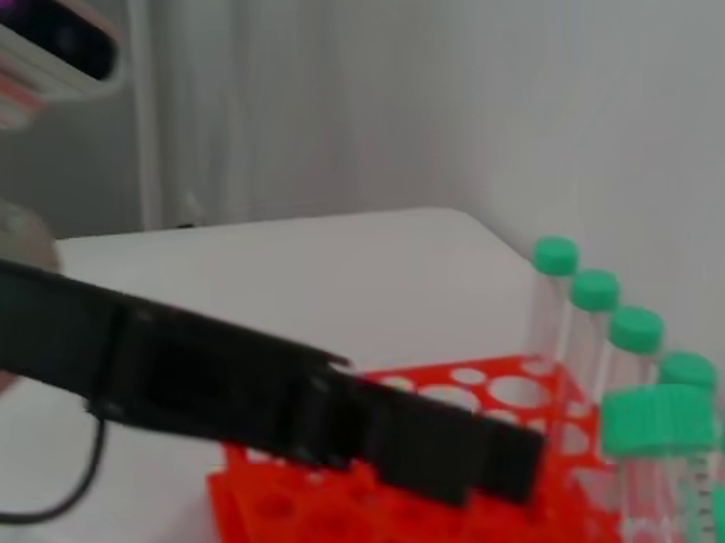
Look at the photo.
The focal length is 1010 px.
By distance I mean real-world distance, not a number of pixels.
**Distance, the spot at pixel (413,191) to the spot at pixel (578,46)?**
27.6 cm

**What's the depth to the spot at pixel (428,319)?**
Roughly 64.2 cm from the viewpoint.

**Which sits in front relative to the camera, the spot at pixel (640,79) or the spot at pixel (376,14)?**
The spot at pixel (640,79), it seems.

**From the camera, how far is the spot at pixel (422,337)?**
It's 61.9 cm away.

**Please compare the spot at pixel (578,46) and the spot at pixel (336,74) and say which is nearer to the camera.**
It's the spot at pixel (578,46).

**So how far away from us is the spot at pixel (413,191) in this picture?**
Approximately 90.2 cm.

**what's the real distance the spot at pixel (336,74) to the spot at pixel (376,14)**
Straight line: 11.5 cm.

